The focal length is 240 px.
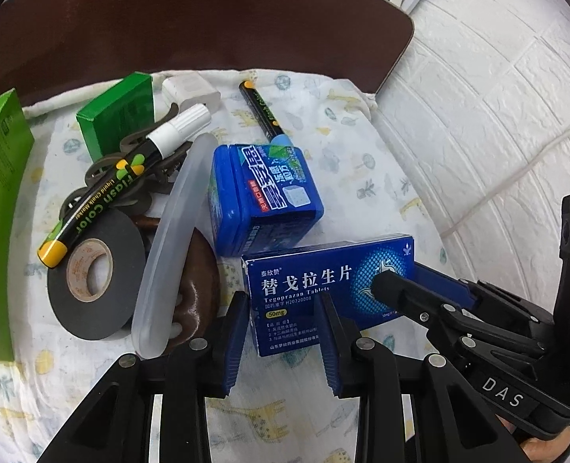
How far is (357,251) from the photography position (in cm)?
11.9

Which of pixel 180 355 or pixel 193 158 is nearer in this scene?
pixel 180 355

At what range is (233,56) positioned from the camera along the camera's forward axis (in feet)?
0.612

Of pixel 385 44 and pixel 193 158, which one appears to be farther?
pixel 385 44

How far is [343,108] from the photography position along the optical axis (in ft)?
0.852

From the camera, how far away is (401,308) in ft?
0.344

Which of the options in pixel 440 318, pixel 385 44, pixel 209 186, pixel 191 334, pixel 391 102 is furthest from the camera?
pixel 391 102

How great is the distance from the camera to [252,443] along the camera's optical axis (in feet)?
0.311

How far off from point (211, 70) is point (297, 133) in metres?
0.108

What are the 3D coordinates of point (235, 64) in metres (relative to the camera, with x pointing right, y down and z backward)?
(-0.049, -0.165, -0.196)

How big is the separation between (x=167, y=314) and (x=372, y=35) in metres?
0.319

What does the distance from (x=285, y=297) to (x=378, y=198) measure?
0.478ft

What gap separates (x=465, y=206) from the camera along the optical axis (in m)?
0.244

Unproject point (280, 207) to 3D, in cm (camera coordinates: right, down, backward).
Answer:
(-0.2, -1.1, -11.0)

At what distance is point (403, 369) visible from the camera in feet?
0.208

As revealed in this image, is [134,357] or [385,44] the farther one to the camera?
[385,44]

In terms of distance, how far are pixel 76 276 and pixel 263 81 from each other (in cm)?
23.3

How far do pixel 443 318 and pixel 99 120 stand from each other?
0.653ft

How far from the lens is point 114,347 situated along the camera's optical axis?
0.095m

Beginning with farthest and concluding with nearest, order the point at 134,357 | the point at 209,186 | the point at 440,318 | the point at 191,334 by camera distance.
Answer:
the point at 209,186, the point at 191,334, the point at 440,318, the point at 134,357

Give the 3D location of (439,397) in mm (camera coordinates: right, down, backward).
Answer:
(44, 47, -46)

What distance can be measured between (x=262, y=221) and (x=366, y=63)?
26.6 centimetres

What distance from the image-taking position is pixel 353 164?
220 millimetres
